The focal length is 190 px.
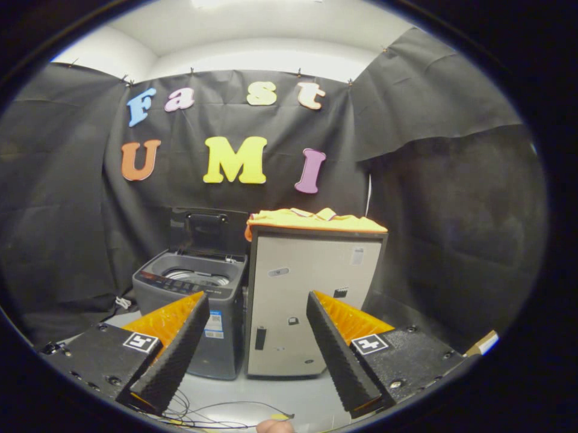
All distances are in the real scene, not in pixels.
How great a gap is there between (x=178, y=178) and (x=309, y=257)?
937 mm

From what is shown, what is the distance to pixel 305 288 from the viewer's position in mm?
525

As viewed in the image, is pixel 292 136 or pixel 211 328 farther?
pixel 292 136

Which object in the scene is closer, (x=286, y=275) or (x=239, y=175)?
(x=286, y=275)

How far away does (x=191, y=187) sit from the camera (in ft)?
3.32

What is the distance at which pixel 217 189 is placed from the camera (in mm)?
1033

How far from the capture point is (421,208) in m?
0.69

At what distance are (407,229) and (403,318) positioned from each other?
1.689 ft

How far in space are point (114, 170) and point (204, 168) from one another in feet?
2.02

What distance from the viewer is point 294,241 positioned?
1.606ft

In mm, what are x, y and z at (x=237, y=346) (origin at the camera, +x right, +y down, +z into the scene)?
(-189, 622, 604)

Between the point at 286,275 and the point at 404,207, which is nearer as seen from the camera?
the point at 286,275

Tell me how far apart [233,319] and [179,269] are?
0.36 m

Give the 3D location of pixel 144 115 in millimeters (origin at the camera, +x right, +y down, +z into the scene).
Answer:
(-865, -743, 787)

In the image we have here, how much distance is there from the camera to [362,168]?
108.4 centimetres

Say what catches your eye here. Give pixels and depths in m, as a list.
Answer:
- pale cabinet [300, 300]: 0.532 m

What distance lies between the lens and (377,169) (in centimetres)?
98.6

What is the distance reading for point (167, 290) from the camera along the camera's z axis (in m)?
0.46
